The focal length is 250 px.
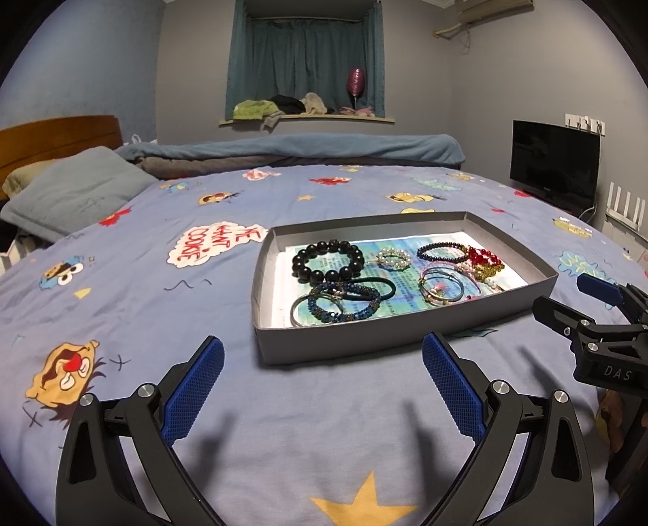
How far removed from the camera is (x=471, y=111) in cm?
168.6

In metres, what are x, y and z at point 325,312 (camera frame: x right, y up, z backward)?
(0.001, -0.037, -0.204)

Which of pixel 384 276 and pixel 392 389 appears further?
pixel 384 276

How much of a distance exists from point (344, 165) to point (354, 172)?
19.1 cm

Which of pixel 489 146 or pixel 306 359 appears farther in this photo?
pixel 489 146

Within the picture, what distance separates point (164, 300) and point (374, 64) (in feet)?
8.659

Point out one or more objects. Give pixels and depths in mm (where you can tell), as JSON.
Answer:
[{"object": "black bead bracelet", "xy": [329, 260]}, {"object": "shallow grey cardboard tray", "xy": [364, 344], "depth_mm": 163}, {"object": "small pearl ring-shaped bracelet", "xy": [391, 257]}, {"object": "folded blue blanket", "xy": [324, 149], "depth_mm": 1075}, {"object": "grey pillow", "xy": [77, 189]}, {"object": "dark purple bead bracelet", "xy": [441, 251]}]

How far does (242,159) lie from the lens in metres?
1.008

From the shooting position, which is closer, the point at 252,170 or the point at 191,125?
the point at 252,170

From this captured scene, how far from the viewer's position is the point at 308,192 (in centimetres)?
61.1

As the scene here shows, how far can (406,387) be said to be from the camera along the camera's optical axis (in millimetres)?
139

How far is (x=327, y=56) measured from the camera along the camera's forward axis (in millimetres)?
2105

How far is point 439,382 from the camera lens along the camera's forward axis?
87 millimetres

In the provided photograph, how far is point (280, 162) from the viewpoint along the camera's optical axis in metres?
1.064

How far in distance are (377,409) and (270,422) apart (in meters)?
0.064

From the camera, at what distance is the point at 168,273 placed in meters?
0.272

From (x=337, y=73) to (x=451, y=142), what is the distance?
6.666 feet

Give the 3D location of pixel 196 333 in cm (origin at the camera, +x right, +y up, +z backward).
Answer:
(-11.0, -5.7, -18.9)
